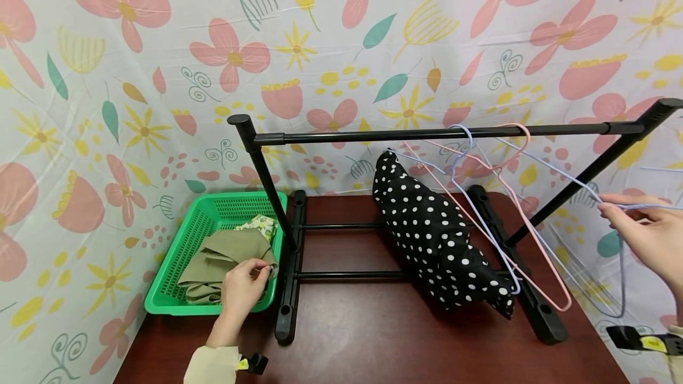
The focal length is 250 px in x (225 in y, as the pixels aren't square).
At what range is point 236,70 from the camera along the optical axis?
1.687 ft

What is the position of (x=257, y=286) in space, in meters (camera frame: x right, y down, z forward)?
(-0.136, 0.191, 0.463)

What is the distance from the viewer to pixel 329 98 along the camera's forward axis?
54.9 cm

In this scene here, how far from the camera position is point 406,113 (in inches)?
22.94

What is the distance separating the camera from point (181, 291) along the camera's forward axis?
1.971 feet

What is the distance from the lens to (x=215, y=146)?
68.3 cm

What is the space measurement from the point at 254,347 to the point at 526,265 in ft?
2.152

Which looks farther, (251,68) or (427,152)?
(427,152)

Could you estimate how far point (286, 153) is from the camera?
0.674 m

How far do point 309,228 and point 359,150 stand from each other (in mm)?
293

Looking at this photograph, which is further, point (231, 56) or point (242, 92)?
point (242, 92)

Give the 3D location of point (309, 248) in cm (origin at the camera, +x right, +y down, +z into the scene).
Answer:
(-6.5, 17.9, 72.1)

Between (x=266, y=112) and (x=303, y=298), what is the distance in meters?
0.495

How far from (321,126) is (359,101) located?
0.107 meters

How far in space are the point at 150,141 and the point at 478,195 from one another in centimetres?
90.7

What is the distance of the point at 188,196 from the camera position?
2.639ft

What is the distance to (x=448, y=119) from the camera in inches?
22.81

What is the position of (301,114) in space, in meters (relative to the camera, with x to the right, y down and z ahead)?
(-0.070, -0.196, 0.577)

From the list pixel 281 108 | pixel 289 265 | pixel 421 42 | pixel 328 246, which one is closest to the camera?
pixel 421 42

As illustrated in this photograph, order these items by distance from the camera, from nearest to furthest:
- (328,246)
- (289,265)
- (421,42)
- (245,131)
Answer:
(245,131)
(421,42)
(289,265)
(328,246)

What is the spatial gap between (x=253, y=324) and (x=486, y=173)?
0.792 m

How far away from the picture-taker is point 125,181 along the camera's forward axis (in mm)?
516

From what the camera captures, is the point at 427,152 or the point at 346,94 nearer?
the point at 346,94
